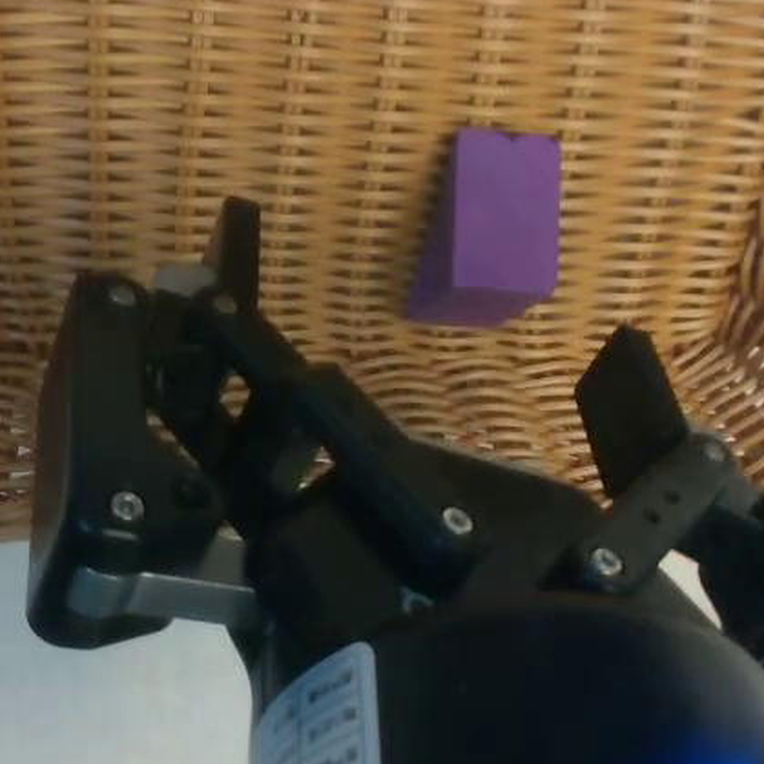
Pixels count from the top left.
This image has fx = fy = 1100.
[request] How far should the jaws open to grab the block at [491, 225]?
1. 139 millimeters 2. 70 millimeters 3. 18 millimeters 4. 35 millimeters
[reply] 4
